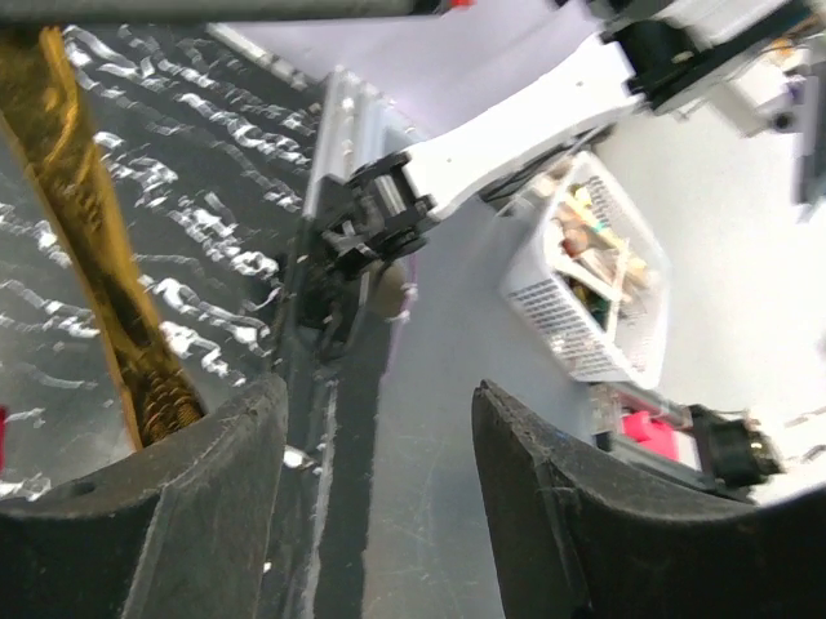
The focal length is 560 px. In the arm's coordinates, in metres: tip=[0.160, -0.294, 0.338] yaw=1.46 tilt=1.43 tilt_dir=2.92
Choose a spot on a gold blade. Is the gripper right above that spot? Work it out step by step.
Gold blade: pixel (17, 58)
Where the gripper would land: (74, 527)
Gap right in the picture ≈ -0.096 m
Gap up in the picture ≈ 0.018 m
Picture right, in the arm's axes = (cos(yaw), sin(yaw)) = (cos(1.46), sin(1.46)) = (0.111, 0.994)
Picture up, in the arm's axes = (-sin(yaw), cos(yaw)) = (-0.994, 0.111)
Move = gap right × picture right + gap up × picture up = -0.096 × (0.111, 0.994) + 0.018 × (-0.994, 0.111) = (-0.029, -0.093) m
New position = tip + move = (0.160, -0.294) + (-0.029, -0.093) = (0.131, -0.387) m
Distance to move = √((-0.029)² + (-0.093)²) = 0.097 m
Lined up (within 0.02 m)? 0.097 ≥ 0.02, so no
